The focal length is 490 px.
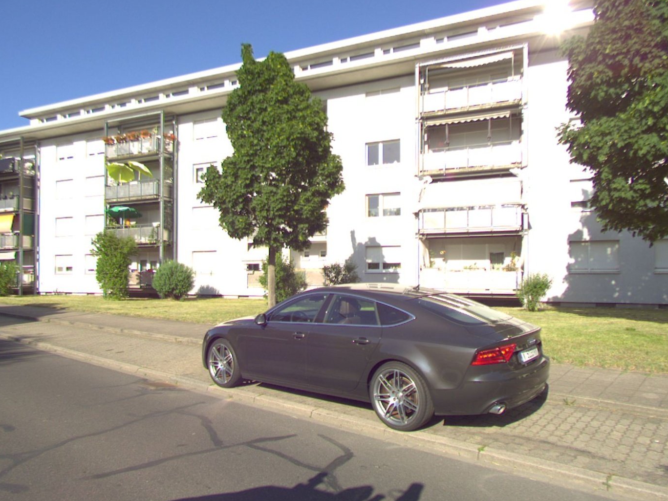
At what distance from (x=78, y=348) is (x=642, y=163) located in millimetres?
12913

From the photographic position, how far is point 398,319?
5.36 metres

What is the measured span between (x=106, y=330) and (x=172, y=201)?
62.4ft

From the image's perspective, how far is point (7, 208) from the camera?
118 ft

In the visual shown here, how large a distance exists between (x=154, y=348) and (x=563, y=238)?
18.9 m

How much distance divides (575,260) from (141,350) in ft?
64.0

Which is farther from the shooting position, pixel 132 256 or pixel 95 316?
pixel 132 256

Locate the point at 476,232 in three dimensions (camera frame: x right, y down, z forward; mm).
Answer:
(6487, -783, 22500)

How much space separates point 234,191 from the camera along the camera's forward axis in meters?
14.1

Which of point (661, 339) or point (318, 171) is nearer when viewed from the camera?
point (661, 339)

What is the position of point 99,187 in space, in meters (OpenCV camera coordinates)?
(-16.99, -4.41, 34.94)

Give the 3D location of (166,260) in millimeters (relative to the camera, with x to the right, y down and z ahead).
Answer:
(-11304, 634, 32525)

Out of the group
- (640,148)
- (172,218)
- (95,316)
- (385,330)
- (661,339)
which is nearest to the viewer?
(385,330)

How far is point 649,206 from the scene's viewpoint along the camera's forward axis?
1015 cm

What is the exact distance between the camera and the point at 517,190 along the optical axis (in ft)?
72.3

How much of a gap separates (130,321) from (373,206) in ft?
62.7

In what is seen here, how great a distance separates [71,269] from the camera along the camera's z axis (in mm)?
35709

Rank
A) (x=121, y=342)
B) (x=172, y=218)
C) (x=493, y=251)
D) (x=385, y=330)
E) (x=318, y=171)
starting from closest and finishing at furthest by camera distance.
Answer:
(x=385, y=330) → (x=121, y=342) → (x=318, y=171) → (x=493, y=251) → (x=172, y=218)

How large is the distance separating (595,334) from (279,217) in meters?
8.50

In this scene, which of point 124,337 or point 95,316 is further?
point 95,316

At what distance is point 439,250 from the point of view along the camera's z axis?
25.2 metres

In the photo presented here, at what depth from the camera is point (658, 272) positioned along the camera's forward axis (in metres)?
21.4

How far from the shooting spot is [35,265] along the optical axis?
120ft
